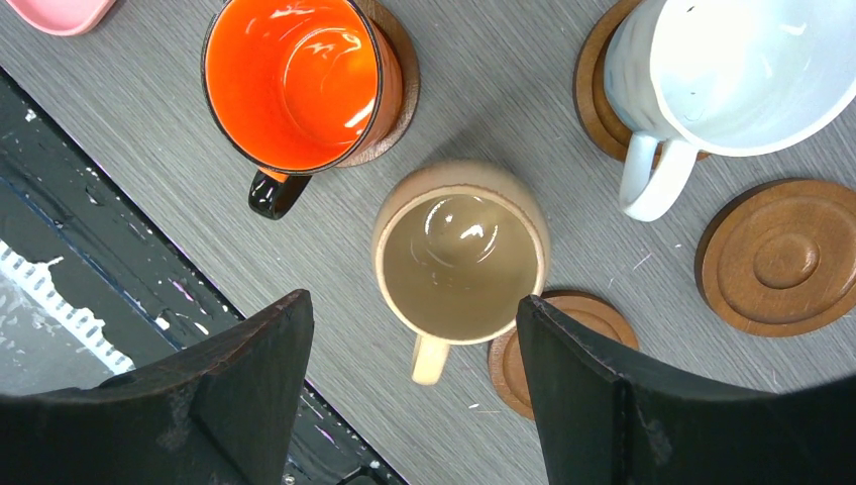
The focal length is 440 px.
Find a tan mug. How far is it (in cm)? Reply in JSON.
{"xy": [461, 236], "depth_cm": 30.2}
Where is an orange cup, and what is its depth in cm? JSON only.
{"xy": [301, 71], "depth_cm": 27.5}
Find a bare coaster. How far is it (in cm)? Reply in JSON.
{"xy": [776, 248], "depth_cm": 29.0}
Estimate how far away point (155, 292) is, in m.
0.349
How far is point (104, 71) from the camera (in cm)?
30.2
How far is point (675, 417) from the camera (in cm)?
5.7
